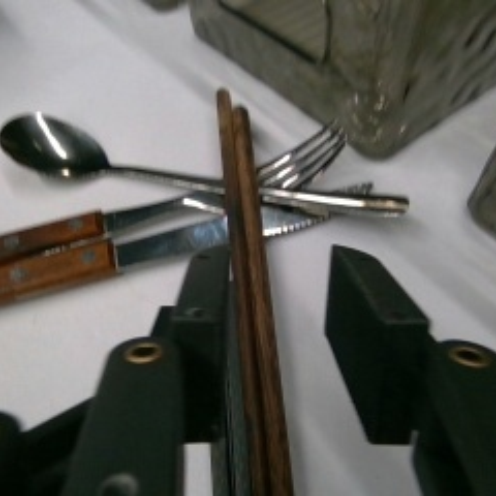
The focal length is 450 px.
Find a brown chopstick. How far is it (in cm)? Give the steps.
Location: (259, 348)
Edges: (237, 294), (270, 290)
Apparent size = sqrt((270 - 237)^2 + (294 - 290)^2) = 33 px
Physical size: about 1.1 cm
Distance from the camera = focal length * physical size / apparent size = 450 * 1.1 / 33 = 15.0 cm
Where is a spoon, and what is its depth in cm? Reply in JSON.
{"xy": [42, 141], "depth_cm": 20.8}
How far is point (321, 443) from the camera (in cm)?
13.5
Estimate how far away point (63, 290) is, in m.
0.18
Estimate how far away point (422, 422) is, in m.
0.07
